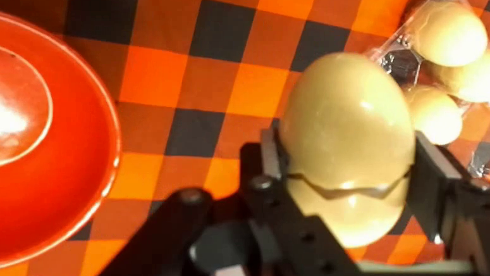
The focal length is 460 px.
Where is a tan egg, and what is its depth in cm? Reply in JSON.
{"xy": [348, 119], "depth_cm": 14.3}
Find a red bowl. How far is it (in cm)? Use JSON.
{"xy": [85, 176], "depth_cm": 28.6}
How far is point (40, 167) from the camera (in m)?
0.304
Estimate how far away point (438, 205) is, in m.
0.137
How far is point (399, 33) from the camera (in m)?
0.344
